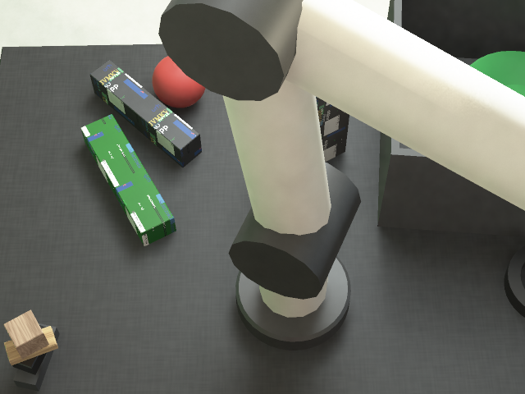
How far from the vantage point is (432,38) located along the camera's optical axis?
138.7 centimetres

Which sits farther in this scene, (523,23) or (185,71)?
(523,23)

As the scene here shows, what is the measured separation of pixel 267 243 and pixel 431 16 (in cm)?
51.5

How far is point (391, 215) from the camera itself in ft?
4.102

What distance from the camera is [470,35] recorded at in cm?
137.6

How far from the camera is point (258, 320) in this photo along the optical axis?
46.12 inches

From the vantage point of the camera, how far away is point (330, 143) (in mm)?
1297

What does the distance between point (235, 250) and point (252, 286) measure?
164mm

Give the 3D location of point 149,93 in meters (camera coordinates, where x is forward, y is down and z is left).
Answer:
(1.338, -0.143, 0.155)

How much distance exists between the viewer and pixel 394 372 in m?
1.173

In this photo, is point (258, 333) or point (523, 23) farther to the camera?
point (523, 23)

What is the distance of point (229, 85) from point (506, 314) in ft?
1.915

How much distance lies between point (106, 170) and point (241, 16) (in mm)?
606

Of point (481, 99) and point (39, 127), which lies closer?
point (481, 99)

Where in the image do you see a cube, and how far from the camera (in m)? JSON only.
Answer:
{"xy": [26, 334], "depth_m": 1.103}

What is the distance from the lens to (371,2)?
2720 mm

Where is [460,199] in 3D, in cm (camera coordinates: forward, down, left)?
(120.2, 0.3, -24.5)

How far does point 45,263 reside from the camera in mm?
1253
